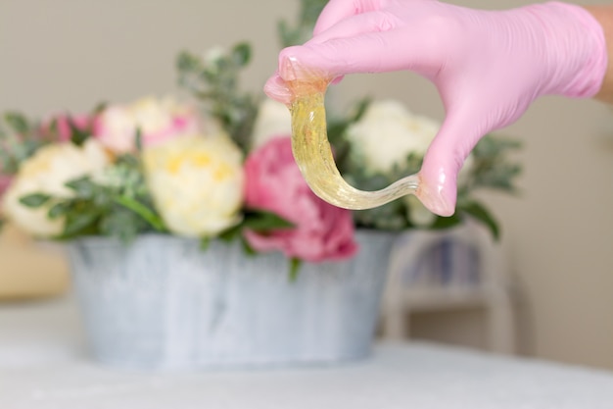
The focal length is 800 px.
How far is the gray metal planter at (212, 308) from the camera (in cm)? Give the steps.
Edges: (76, 294), (382, 292)
Physical span ≈ 29.2 cm
Span in the image = sqrt((382 - 76)^2 + (294 - 292)^2) = 306 px
Depth = focal length * physical span / span in the image = 800 * 29.2 / 306 = 76.3 cm
